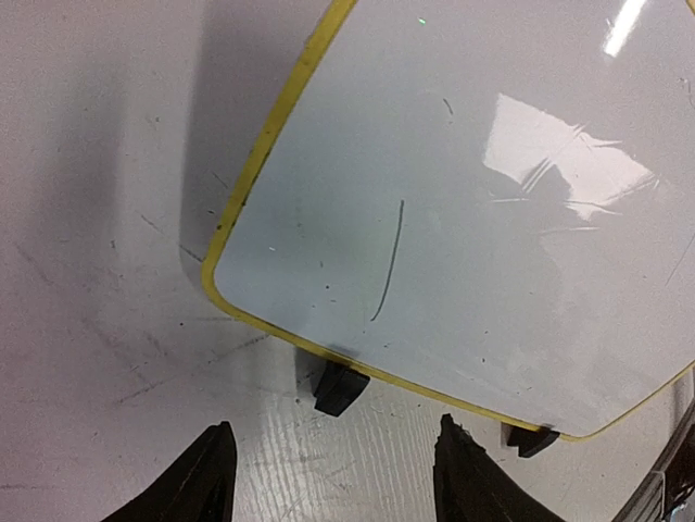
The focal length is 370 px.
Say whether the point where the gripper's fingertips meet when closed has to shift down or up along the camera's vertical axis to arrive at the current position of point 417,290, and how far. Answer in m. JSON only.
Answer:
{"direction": "up", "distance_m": 0.037}

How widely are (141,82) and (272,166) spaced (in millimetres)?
135

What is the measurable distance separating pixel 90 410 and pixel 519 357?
208 millimetres

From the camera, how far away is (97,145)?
16.5 cm

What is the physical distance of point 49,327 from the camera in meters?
0.14

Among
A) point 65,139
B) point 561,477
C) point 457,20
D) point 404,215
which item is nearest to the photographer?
point 457,20

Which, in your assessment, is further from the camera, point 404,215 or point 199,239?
point 199,239

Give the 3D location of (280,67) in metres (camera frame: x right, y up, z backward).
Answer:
(-0.039, 0.124, -0.224)

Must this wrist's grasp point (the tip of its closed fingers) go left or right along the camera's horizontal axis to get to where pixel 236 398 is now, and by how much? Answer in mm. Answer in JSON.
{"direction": "left", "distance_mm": 50}

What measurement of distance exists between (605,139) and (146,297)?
206 mm

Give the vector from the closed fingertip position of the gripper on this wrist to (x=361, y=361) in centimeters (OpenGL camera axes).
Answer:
(1.0, 0.2, -7.4)

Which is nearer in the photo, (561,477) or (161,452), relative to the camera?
(161,452)

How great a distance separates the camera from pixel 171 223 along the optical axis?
0.17 meters

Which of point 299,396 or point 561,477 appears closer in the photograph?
point 299,396

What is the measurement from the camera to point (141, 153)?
0.572 ft

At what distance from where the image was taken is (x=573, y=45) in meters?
0.09

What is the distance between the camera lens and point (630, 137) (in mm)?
103

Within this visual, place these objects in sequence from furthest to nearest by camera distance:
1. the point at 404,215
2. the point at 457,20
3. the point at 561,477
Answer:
the point at 561,477, the point at 404,215, the point at 457,20

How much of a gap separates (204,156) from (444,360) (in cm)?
16.3

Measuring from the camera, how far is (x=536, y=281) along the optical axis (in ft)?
0.46

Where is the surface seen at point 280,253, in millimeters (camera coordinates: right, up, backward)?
(-22, 0, -138)

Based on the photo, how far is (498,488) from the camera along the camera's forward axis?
0.06 meters

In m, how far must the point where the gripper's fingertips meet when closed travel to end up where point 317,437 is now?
0.10

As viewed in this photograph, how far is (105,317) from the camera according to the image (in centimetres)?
15.0

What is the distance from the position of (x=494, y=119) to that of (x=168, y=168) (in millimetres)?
158

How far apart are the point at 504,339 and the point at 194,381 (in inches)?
5.79

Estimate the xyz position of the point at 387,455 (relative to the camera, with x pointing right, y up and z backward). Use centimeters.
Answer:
(2.8, -11.5, -19.0)
